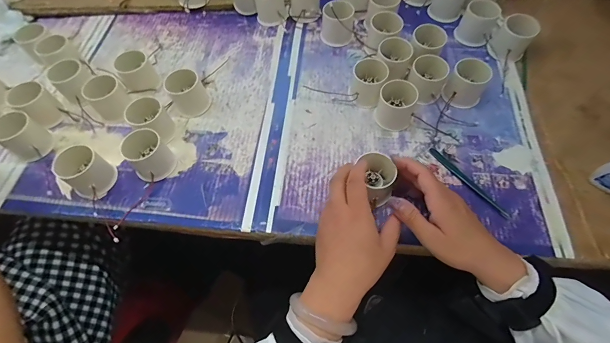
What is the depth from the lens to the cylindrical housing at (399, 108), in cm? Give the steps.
Edges: (403, 79), (388, 130)
Actual size across the view ≈ 7.7 cm
Apparent size = √((403 - 388)² + (130 - 79)²) = 53 px
Focal length ≈ 310 px
Distance from the camera = focal length · actual size / apparent size = 310 · 7.7 / 53 = 45.0 cm
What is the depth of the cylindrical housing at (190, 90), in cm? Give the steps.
Edges: (174, 71), (201, 115)
Actual size across the view ≈ 7.7 cm
Apparent size = √((201 - 174)² + (115 - 71)²) = 52 px
Distance from the camera = focal length · actual size / apparent size = 310 · 7.7 / 52 = 45.9 cm
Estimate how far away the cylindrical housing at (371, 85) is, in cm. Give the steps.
Edges: (369, 57), (369, 108)
Actual size across the view ≈ 7.7 cm
Apparent size = 108 - 57 = 51 px
Distance from the camera = focal length · actual size / apparent size = 310 · 7.7 / 51 = 46.8 cm
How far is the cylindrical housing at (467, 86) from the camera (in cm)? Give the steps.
Edges: (480, 59), (454, 107)
Actual size across the view ≈ 8.0 cm
Apparent size = √((480 - 454)² + (107 - 59)²) = 55 px
Distance from the camera = focal length · actual size / apparent size = 310 · 8.0 / 55 = 45.1 cm
